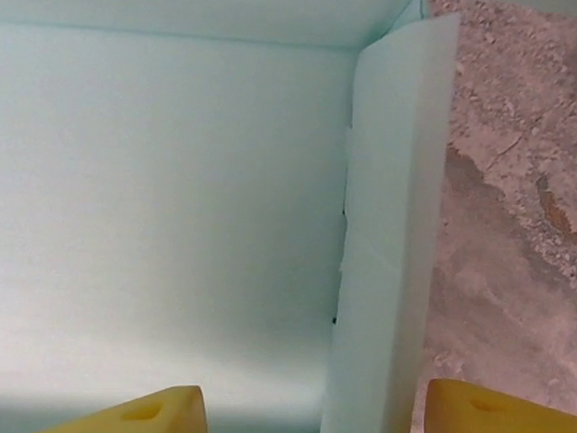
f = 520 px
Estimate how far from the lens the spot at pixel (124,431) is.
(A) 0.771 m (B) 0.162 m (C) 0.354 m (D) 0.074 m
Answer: D
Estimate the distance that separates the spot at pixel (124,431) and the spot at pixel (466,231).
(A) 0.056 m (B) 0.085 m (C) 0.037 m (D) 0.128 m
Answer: B
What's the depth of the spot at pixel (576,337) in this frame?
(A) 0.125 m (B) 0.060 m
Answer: A
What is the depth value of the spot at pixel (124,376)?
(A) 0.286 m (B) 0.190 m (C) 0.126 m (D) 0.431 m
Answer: C
